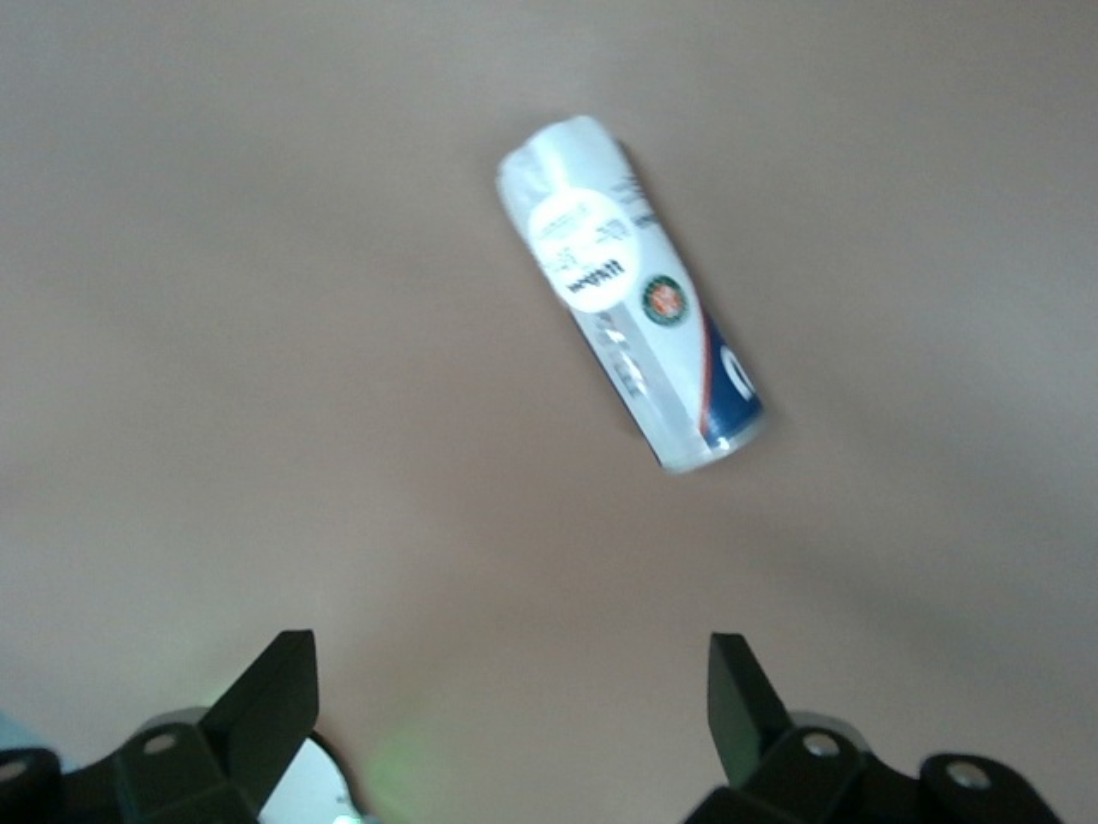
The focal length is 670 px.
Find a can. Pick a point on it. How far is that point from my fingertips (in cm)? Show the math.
Where the fingertips would meet: at (512, 671), depth ≈ 16.4 cm
Can: at (573, 198), depth ≈ 37.4 cm
Forward = object depth - fingertip depth = 37.4 - 16.4 = 21.0 cm
Right of the fingertips ≈ 2.1 cm
Down from the fingertips ≈ -18.7 cm
Total distance = sqrt(forward^2 + right^2 + down^2) = sqrt(21.0^2 + 2.1^2 + (-18.7)^2) = 28.2 cm
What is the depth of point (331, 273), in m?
0.50
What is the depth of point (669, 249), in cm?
39.3
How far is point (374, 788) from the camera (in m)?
0.64
